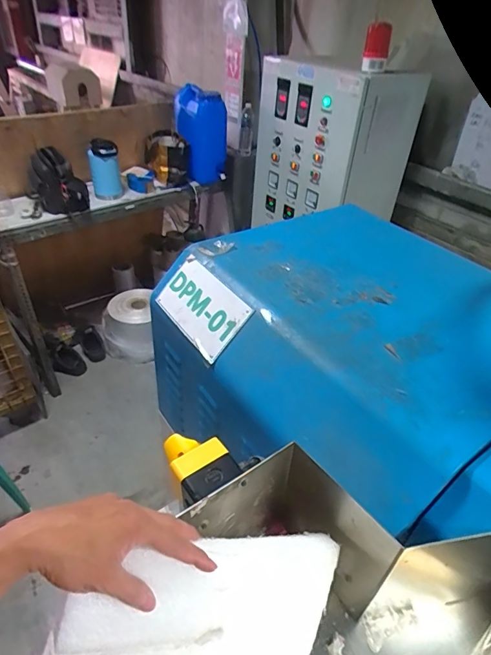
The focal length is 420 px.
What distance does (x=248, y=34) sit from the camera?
2.156 meters

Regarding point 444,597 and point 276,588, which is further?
point 444,597

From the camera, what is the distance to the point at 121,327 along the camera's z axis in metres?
2.307

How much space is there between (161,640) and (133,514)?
0.455ft

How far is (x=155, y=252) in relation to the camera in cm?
265.0

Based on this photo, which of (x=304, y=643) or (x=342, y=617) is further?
(x=342, y=617)

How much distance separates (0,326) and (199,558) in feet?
5.140

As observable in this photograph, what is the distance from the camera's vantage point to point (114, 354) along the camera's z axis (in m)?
2.319

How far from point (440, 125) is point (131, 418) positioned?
6.301ft

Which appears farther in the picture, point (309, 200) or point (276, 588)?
point (309, 200)

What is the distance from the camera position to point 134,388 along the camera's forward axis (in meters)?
2.071

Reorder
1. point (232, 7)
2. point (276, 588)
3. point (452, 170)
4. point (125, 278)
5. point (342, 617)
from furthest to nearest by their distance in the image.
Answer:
point (125, 278) → point (232, 7) → point (452, 170) → point (342, 617) → point (276, 588)

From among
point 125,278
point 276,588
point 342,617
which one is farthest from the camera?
point 125,278

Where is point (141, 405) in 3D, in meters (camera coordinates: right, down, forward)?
(-0.478, 0.362, 1.927)

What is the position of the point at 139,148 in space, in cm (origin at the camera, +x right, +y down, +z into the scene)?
(-55.8, -94.4, 220.6)

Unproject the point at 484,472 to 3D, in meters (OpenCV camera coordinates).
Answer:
(0.297, 0.180, 0.518)

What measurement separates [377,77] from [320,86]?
0.795ft

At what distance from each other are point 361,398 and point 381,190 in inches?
64.26

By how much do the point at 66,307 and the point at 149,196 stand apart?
1.064 metres

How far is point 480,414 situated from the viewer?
22.57 inches

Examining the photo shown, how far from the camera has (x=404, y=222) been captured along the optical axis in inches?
83.04

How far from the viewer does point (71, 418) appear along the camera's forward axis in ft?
6.374

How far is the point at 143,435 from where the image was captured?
182.1 centimetres
